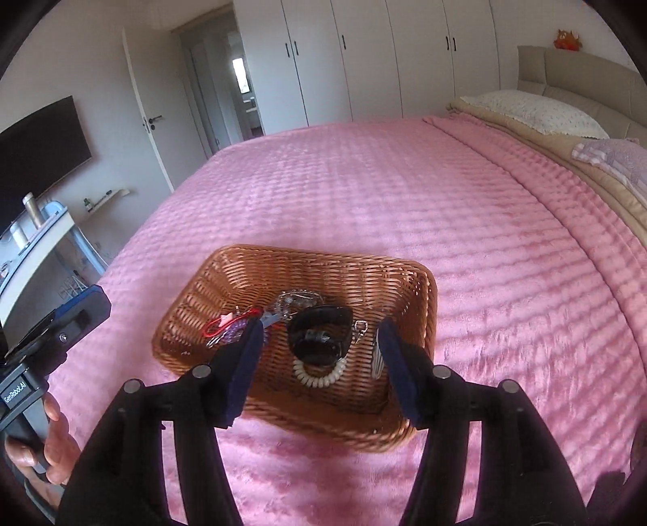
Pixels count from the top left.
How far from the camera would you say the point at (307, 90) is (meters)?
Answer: 1.559 m
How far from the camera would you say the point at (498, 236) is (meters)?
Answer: 0.346 m
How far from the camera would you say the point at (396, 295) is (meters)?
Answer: 0.273 m
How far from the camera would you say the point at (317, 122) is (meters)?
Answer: 1.743 m
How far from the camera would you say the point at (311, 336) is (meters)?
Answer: 0.212 m
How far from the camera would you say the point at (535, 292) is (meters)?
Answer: 0.253 m
